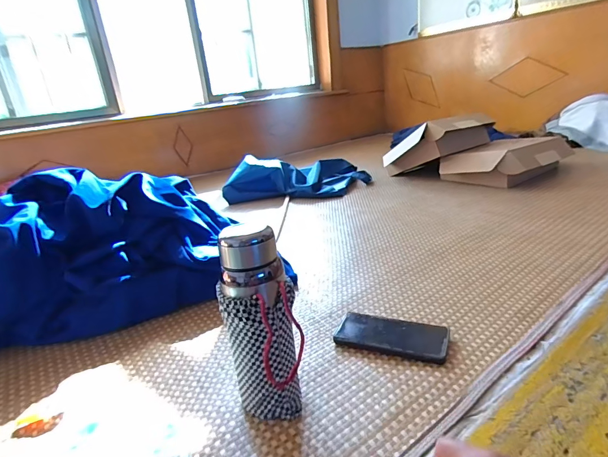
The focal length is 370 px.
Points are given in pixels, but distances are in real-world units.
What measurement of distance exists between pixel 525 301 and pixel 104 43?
202.3 cm

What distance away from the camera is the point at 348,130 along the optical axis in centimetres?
252.9

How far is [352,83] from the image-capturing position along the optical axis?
8.410 ft

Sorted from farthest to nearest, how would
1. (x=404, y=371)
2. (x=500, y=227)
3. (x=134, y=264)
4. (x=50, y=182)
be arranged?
(x=500, y=227)
(x=50, y=182)
(x=134, y=264)
(x=404, y=371)

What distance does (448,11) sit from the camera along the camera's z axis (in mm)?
2208

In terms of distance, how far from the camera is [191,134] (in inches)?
77.62

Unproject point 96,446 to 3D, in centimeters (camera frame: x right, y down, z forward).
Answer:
(-23.7, 24.9, 42.8)

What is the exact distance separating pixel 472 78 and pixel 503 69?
0.188 m

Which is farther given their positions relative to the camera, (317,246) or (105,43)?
(105,43)

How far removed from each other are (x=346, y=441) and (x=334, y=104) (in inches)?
86.10

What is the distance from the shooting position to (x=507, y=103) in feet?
6.745

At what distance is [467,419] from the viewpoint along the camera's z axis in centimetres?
42.1

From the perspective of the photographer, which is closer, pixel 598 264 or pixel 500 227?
pixel 598 264

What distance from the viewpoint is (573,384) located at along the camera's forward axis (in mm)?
418

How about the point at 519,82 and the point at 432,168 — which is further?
the point at 519,82

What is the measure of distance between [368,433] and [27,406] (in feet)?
1.478

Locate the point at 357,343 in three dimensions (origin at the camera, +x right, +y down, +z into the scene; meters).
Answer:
(0.080, 0.172, 0.563)

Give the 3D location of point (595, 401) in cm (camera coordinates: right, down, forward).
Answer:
(30.8, 18.3, 39.5)

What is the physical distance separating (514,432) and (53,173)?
34.61 inches

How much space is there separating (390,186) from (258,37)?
1.492 meters

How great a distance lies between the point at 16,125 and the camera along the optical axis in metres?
1.650

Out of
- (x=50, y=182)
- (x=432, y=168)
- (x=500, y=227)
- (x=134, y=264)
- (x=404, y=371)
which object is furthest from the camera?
(x=432, y=168)

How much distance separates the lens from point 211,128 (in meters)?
2.048
